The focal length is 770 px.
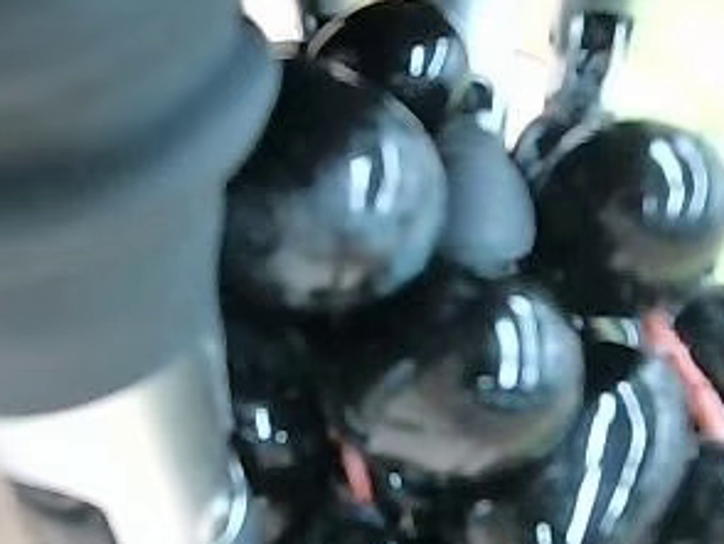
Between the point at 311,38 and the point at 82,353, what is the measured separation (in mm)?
70

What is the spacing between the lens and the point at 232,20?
0.181 ft

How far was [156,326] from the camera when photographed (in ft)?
0.20

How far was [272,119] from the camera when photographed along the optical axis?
0.263 feet

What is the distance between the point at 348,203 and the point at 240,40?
0.03 m

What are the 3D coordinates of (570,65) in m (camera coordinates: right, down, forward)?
(0.034, -0.034, 0.130)

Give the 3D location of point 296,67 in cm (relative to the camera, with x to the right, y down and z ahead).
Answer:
(-0.7, -2.2, 8.5)

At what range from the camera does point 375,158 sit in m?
0.08

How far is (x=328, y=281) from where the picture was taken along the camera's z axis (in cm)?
8.1

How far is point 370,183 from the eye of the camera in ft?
0.26

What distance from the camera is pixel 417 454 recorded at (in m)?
0.08

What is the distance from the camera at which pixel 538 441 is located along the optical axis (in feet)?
0.26

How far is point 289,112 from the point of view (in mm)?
81

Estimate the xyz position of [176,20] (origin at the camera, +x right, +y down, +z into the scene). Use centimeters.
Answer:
(-1.2, -1.6, 5.1)
